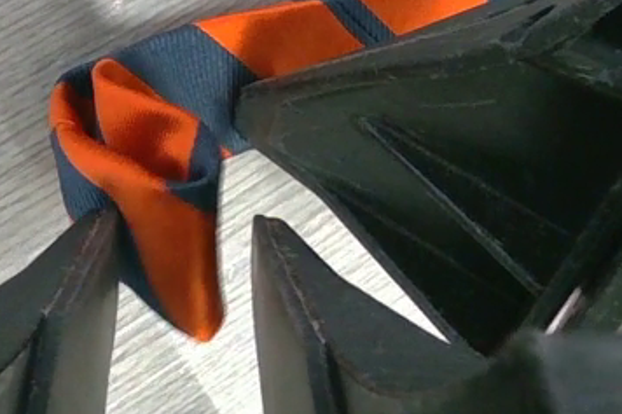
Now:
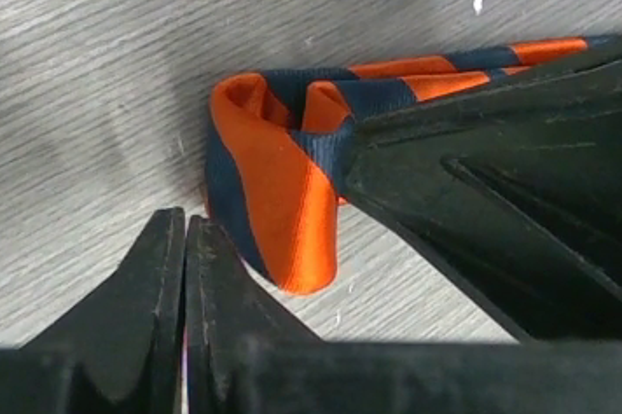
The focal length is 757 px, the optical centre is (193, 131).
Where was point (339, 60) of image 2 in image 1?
[163, 22]
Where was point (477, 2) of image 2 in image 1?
out of view
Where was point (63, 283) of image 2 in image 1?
out of view
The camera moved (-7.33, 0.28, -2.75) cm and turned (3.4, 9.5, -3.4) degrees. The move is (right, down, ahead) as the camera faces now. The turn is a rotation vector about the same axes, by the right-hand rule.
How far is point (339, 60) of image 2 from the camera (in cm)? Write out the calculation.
Same point in image 1: (163, 22)
Lens distortion: small
Corrected for the turn = (163, 22) rotated by (-3.4, -9.5, 3.4) degrees = (41, 61)
Parallax in x = 41 - 339 = -298 px
Pixels from centre = 41 - 193 = -152 px
Depth = (focal length * move right - pixels from centre * move ahead) / parallax = (757 * (-7.33) - (-152) * (-2.75)) / (-298) = (-5548.81 - 418) / (-298) = -5966.81 / (-298) = 20.0 cm
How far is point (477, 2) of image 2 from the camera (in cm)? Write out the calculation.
Same point in image 1: out of view, so can't triangulate
Depth ≈ 22.0 cm
